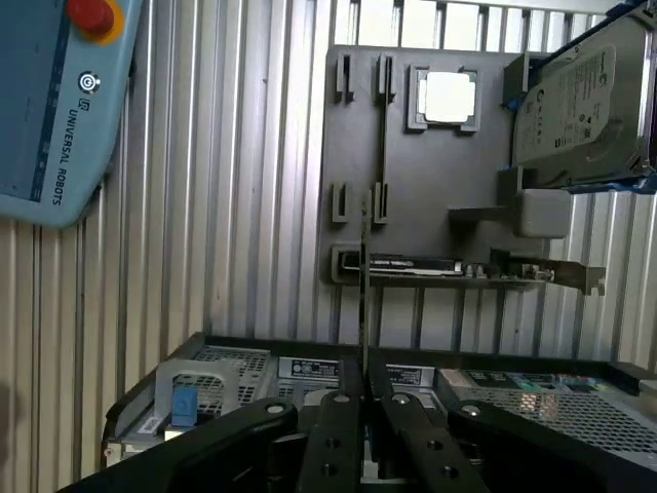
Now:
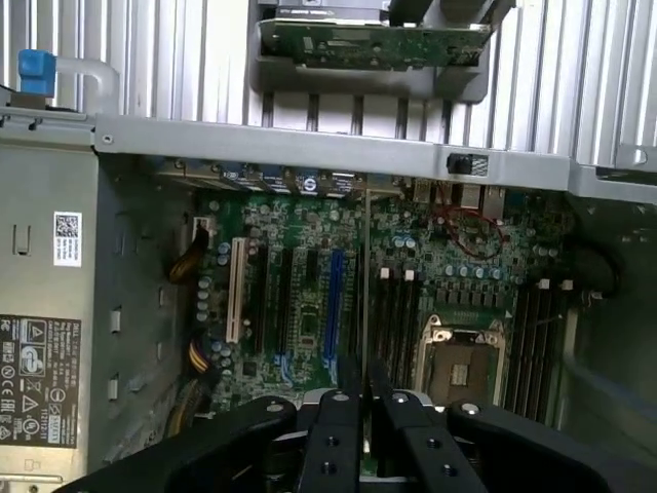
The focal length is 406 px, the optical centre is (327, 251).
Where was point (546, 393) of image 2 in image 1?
out of view
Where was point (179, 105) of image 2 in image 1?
[254, 298]
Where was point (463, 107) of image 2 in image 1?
[516, 296]
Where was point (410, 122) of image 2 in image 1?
[466, 311]
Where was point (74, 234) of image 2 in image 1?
out of view
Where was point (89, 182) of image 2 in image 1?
out of view
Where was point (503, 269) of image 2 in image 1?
hidden
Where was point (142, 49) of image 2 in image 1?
[221, 249]
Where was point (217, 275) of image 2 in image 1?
hidden
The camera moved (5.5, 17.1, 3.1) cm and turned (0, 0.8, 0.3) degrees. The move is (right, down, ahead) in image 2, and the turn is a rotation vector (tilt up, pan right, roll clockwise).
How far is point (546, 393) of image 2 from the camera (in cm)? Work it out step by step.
In image 1: out of view, so can't triangulate
Estimated depth ≈ 36.0 cm
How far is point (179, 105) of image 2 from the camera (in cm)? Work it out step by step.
In image 1: (254, 298)
Lens distortion: small
Without the rotation = (254, 298) rotated by (0, -0.8, -0.3) degrees = (248, 299)
Parallax in y = 299 − 105 = 194 px
Pixels from centre = 299 − 251 = 48 px
Depth = (focal length × move down − pixels from centre × move ahead) ÷ parallax = (406 × 17.1 − 48 × 3.1) ÷ 194 = (6942.6 − 148.8) ÷ 194 = 6793.8 ÷ 194 = 35.0 cm
